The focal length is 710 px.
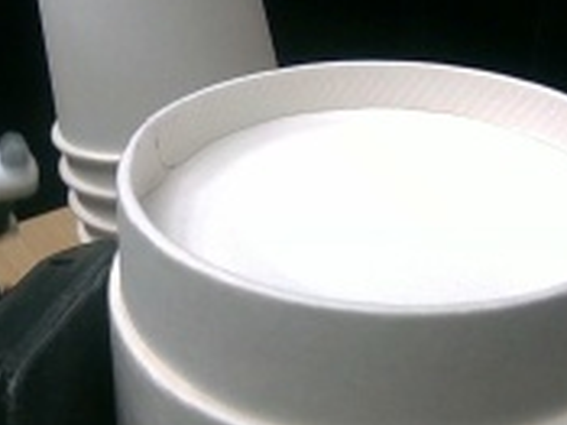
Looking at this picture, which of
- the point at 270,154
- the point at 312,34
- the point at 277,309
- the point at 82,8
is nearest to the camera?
the point at 277,309

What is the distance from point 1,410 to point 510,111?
0.072 m

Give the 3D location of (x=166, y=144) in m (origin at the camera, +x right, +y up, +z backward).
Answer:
(-0.014, 0.008, -0.088)

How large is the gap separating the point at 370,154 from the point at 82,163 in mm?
174

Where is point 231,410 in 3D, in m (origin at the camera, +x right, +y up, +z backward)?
(-0.005, -0.018, -0.064)

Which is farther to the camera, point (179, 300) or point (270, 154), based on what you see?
point (270, 154)

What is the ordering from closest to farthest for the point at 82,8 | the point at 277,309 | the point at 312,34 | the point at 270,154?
the point at 277,309
the point at 270,154
the point at 82,8
the point at 312,34

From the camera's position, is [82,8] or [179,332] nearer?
[179,332]

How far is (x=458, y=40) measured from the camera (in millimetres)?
1695

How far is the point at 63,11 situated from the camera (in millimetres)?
225

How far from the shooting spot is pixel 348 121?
0.099 m

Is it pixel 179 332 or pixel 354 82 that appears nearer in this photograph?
pixel 179 332

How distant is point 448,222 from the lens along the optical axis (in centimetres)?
7.8

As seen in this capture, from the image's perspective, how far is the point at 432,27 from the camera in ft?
5.610

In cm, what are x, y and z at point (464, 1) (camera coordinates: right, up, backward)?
(41.9, 48.4, -163.7)

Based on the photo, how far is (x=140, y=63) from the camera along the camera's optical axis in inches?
8.83

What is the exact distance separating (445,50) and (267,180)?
173.0 cm

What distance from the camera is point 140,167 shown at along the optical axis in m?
0.082

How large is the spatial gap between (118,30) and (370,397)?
0.187 metres

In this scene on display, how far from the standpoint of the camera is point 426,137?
9.4cm

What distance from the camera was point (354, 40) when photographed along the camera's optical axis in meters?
1.610
